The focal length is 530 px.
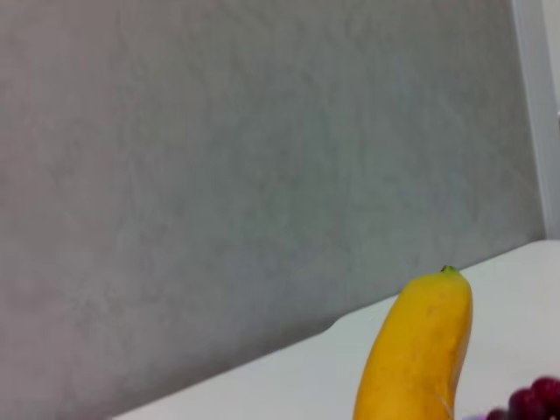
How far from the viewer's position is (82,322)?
54.5cm

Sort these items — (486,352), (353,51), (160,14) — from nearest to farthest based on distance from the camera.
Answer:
(486,352), (160,14), (353,51)

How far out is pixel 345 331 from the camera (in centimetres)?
64.3

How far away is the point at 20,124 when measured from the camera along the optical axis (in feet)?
1.69

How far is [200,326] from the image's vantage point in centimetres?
60.1

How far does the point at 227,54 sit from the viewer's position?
1.981 ft

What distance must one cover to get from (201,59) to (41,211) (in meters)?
0.23

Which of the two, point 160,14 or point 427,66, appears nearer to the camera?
point 160,14

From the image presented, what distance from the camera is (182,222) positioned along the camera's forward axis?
586 mm

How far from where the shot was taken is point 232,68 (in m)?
0.61

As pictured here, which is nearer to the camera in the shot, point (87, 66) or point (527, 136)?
point (87, 66)

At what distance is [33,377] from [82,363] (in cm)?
4.6

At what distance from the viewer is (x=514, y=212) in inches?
32.28

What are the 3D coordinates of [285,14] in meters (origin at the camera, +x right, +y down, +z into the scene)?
(0.014, -0.234, 0.634)

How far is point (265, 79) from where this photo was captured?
0.62m

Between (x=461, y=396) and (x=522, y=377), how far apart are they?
57 mm

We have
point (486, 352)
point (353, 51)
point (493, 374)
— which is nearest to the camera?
point (493, 374)

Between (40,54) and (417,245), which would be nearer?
(40,54)

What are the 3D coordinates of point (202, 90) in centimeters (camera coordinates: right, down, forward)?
(-7.9, -13.5, 59.2)

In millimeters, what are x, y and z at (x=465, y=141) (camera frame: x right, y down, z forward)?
(275, -102, 771)

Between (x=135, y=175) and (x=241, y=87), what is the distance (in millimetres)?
159

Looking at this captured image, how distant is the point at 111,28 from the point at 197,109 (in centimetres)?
11.7

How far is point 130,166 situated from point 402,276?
391 mm
